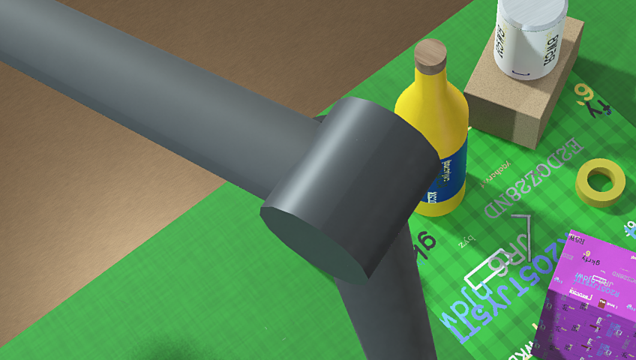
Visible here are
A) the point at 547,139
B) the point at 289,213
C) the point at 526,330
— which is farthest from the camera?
the point at 547,139

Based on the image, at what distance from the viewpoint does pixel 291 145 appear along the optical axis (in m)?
0.55

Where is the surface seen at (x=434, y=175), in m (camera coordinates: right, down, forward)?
(0.062, -0.002, 0.549)

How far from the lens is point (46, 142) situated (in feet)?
7.27

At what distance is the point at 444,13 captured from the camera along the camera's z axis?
224.3 cm

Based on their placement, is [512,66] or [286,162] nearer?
[286,162]

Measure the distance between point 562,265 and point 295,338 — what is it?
13.81 inches

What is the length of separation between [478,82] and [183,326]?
44.2cm

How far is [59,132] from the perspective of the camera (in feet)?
7.29

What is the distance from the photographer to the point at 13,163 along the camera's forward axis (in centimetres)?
220.1

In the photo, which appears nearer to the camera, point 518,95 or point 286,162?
point 286,162

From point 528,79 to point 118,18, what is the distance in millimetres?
1363

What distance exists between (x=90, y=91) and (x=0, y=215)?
63.59 inches

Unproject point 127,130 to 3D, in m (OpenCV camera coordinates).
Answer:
(-0.406, -0.105, 2.205)

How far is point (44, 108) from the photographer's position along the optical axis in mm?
2252

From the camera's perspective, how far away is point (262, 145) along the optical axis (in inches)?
21.82

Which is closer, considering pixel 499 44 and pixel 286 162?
pixel 286 162

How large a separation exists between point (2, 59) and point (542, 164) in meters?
0.73

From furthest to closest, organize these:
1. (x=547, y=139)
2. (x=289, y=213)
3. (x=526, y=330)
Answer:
(x=547, y=139) → (x=526, y=330) → (x=289, y=213)

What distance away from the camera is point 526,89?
1187 millimetres

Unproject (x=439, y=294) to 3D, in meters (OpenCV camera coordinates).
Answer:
(0.138, 0.130, 1.176)

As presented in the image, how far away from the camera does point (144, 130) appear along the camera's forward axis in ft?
2.00

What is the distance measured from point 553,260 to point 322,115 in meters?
0.32
